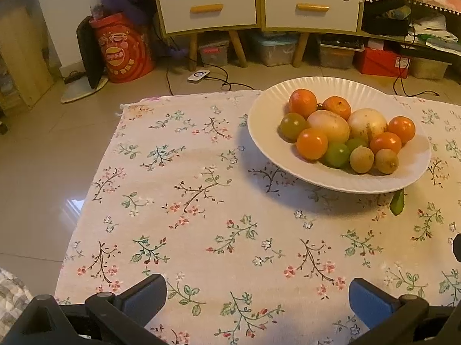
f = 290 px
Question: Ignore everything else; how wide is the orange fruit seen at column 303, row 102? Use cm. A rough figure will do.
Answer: 3 cm

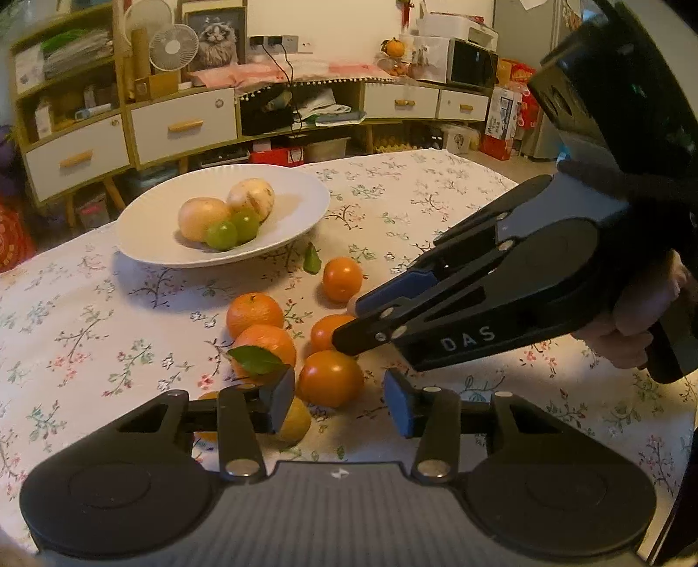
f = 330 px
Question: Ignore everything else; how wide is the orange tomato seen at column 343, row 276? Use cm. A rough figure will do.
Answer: 3 cm

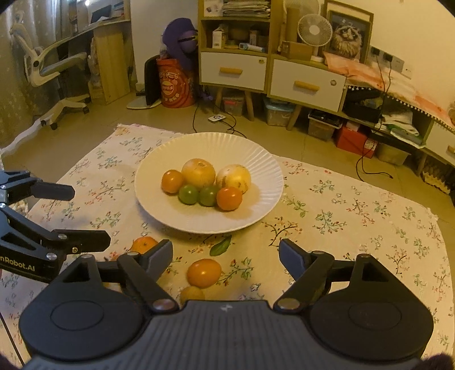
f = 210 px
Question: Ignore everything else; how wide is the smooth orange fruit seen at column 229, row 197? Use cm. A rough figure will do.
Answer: 3 cm

